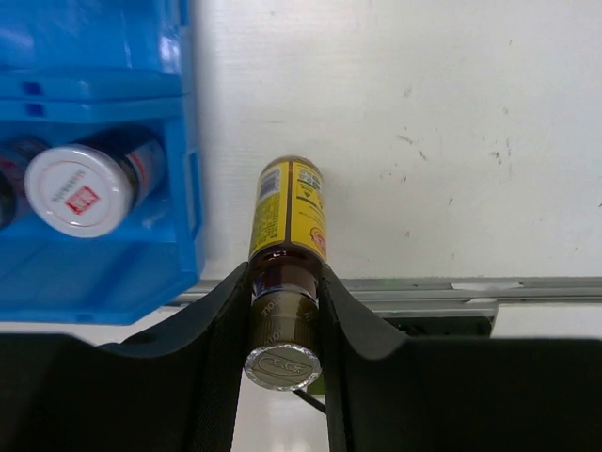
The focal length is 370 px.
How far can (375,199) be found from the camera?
343 millimetres

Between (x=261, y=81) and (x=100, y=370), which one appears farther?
(x=261, y=81)

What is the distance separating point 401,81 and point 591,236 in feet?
0.828

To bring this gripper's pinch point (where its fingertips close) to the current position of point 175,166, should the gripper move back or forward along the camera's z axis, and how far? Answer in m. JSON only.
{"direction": "forward", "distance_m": 0.118}

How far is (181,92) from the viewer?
24.7 centimetres

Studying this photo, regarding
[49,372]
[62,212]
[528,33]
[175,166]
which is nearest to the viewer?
[49,372]

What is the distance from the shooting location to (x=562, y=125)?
31.9cm

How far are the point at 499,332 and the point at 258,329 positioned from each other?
37.8cm

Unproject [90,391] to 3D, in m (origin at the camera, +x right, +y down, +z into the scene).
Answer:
(-0.021, 0.016, 0.037)

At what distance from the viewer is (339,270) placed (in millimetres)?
373

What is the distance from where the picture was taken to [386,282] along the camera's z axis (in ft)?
1.256

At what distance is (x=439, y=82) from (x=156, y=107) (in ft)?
0.730

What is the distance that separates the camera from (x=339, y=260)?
369 millimetres

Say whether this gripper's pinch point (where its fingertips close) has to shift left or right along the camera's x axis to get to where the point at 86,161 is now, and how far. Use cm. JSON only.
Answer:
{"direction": "left", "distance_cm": 12.4}

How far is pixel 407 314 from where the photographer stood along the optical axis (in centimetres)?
40.0

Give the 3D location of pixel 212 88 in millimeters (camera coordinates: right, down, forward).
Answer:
(-73, -117, 301)

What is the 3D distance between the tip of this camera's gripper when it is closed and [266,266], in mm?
9

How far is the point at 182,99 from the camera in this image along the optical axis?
249 mm

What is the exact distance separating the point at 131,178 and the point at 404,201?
0.233 m

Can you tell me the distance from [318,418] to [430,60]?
1.348ft

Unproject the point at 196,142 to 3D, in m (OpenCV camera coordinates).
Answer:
(-0.082, -0.070, 0.288)

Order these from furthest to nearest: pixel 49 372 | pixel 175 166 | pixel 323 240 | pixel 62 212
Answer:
pixel 175 166
pixel 62 212
pixel 323 240
pixel 49 372

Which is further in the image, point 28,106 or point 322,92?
point 322,92

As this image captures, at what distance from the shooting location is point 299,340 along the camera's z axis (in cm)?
12.1

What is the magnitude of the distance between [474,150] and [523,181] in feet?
0.195

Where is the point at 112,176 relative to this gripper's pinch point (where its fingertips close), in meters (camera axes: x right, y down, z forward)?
(-0.111, -0.051, 0.079)

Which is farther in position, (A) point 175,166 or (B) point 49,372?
(A) point 175,166
